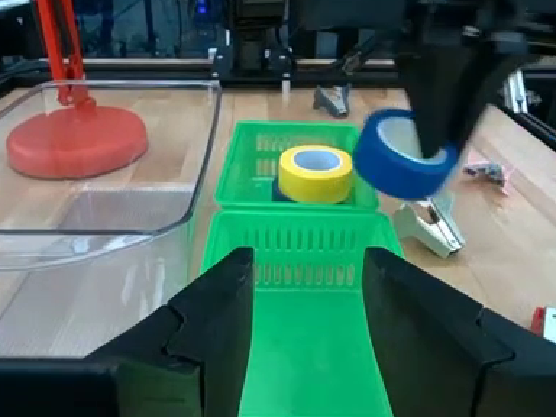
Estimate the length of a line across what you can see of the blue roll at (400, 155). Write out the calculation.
Real span ≈ 6.1 cm
Edge pixels: (365, 126), (439, 188)
Apparent span = sqrt((439 - 365)^2 + (188 - 126)^2) = 97 px
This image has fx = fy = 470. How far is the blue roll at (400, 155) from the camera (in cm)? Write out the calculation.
Distance from the camera = focal length * real span / apparent span = 470 * 6.1 / 97 = 29.6 cm
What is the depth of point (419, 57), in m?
0.273
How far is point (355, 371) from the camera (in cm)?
27.4
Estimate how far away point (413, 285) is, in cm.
8.2
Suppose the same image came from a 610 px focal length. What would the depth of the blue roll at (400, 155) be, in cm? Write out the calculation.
Distance from the camera = focal length * real span / apparent span = 610 * 6.1 / 97 = 38.4 cm
